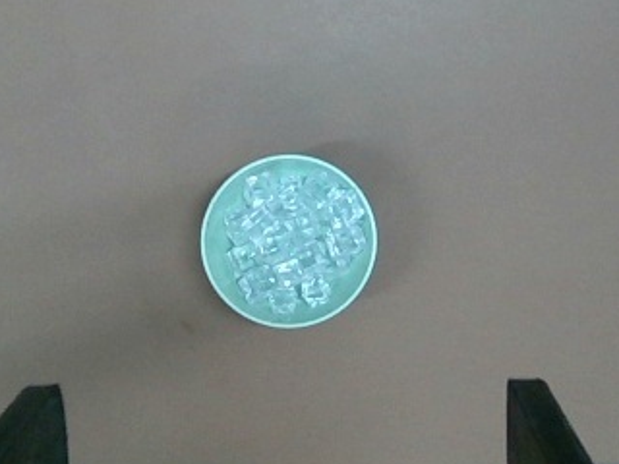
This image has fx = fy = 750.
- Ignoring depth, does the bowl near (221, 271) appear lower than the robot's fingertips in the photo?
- no
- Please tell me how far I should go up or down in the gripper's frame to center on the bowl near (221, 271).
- 10.5 centimetres down
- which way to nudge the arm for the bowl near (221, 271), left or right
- left
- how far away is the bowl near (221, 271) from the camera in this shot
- 58.6 centimetres
